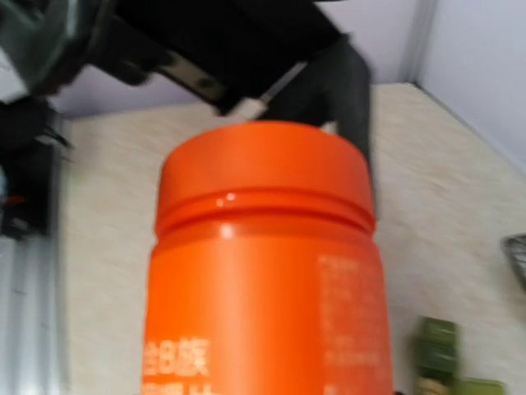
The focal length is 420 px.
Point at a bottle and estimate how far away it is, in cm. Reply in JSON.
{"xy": [267, 304], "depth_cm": 6.3}
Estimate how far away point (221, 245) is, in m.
0.07
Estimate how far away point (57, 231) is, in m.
0.48
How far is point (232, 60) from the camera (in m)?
0.16
